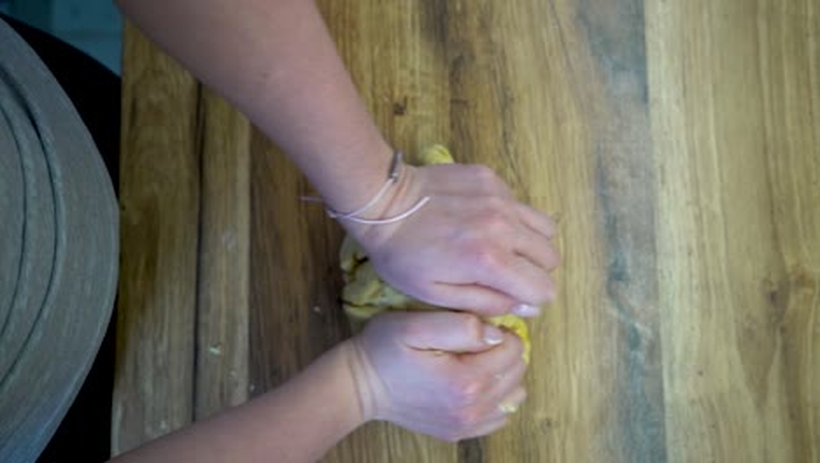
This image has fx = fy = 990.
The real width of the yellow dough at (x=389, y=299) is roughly fourteen centimetres.
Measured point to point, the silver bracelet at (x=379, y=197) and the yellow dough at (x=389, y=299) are nine centimetres apart.
